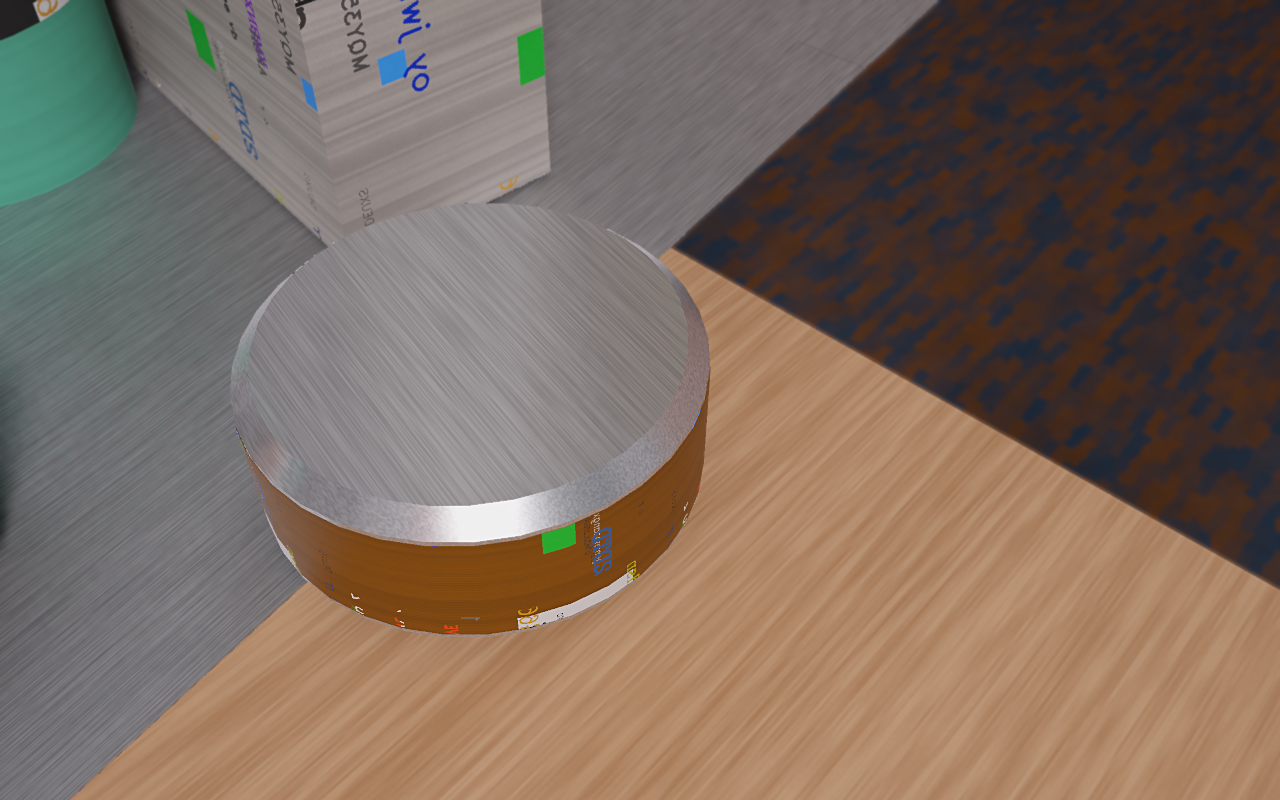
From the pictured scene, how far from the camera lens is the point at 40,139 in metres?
0.289

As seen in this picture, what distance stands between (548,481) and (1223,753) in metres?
0.119

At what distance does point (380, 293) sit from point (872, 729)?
116mm

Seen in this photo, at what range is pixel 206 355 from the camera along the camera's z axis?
258 mm

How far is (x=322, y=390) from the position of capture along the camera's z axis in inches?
7.98

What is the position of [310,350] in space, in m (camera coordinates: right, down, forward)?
(-0.058, -0.009, 0.209)

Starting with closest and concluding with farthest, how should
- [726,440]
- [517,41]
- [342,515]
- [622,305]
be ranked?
[342,515], [622,305], [726,440], [517,41]

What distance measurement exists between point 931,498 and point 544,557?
0.083 metres

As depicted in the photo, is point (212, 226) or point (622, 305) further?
point (212, 226)

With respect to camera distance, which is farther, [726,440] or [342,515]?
[726,440]

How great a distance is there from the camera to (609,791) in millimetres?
191

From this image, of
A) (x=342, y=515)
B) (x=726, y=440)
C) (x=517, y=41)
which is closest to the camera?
(x=342, y=515)

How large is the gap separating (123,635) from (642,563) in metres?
0.092

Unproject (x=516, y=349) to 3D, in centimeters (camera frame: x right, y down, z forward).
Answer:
(-2.2, -0.9, 21.0)

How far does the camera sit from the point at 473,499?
187 millimetres

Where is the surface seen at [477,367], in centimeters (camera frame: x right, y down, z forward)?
(-2.8, -0.6, 20.7)

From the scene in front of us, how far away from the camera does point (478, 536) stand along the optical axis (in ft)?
0.611

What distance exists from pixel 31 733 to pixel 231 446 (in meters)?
0.065

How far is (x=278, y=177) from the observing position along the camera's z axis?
0.286m

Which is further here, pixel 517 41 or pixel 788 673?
pixel 517 41

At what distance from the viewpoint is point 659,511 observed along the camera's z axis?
0.206 metres

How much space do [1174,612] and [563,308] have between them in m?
0.123

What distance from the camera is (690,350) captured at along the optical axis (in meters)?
0.211
